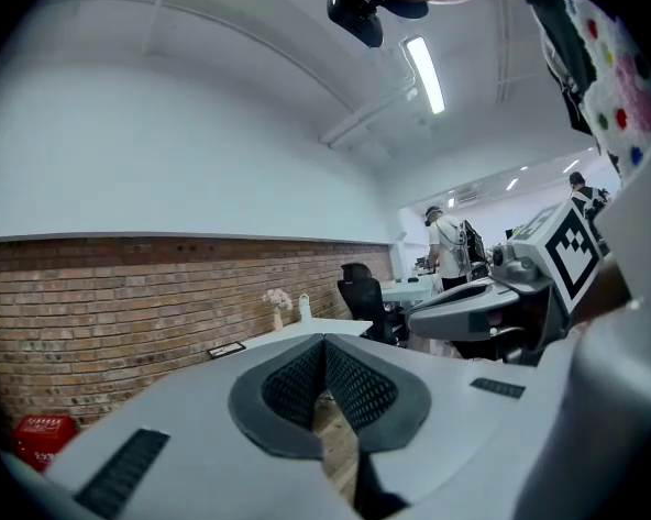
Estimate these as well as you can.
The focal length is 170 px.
Point (384, 354) and point (322, 224): which of them is farther from the lens?
Point (322, 224)

Which is the closer of the two, point (310, 129) or point (471, 178)?
Point (310, 129)

Tell me how much more distant point (260, 128) is than point (316, 339). Round it.
1.1 m

Tell me how far into the scene point (307, 280) sits, measured from the camera. Round it.
1.5 m

